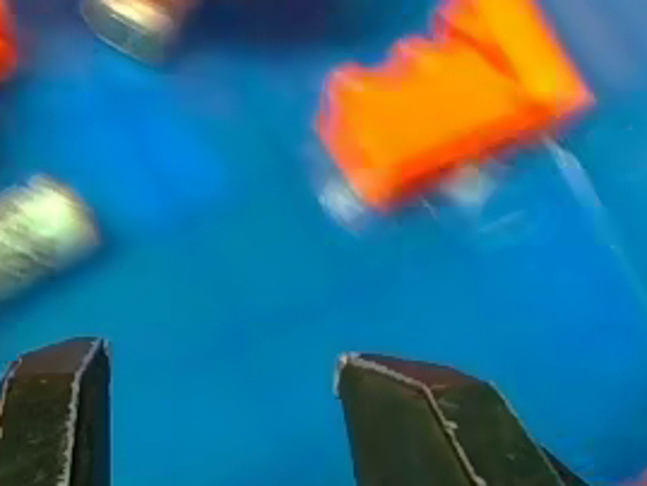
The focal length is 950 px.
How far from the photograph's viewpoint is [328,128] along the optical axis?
18.5 centimetres

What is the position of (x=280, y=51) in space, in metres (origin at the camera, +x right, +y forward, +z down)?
(-0.009, 0.189, -0.036)

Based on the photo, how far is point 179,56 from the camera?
7.23 inches

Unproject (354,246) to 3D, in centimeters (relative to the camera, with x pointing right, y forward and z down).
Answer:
(0.5, 17.9, 0.1)

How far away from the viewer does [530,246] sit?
0.619 feet

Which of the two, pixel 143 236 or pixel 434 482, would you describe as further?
pixel 143 236

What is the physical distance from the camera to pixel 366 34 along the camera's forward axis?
0.194 metres

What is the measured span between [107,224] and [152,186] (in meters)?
0.012

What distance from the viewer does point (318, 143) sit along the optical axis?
0.184 meters

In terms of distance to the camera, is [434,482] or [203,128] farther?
[203,128]

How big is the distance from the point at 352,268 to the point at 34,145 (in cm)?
6.2

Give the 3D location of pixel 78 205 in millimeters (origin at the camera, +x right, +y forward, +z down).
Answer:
(-41, 158, -7)

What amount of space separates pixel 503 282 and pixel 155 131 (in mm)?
71

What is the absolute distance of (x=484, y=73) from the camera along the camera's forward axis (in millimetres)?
181

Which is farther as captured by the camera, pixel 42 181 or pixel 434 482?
pixel 42 181

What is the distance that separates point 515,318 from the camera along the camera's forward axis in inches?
7.19

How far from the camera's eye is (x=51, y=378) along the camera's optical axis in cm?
8.0

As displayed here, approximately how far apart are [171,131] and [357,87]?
3.4cm

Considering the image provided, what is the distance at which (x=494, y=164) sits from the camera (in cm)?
19.2

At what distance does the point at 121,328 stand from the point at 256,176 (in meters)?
0.039

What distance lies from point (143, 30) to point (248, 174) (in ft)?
0.105
